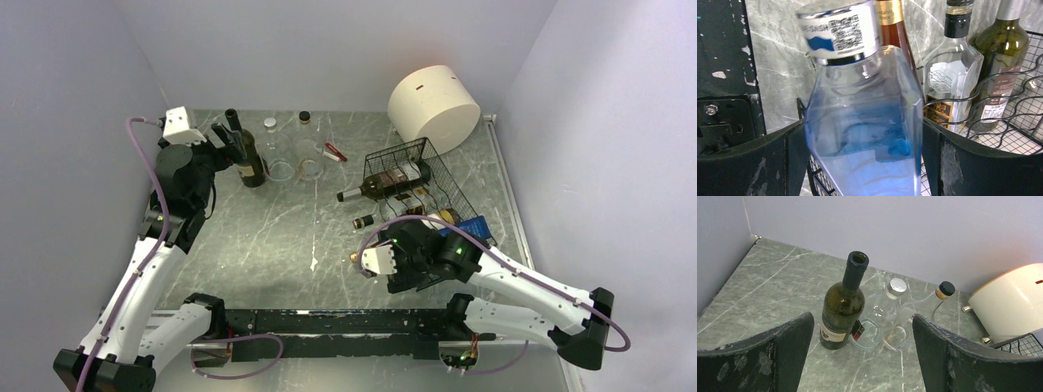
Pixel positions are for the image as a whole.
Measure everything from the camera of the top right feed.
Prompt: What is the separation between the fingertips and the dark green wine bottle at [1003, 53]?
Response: 249 mm.

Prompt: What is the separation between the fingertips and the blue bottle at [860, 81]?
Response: 61 mm.

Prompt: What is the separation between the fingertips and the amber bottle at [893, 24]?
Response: 110 mm.

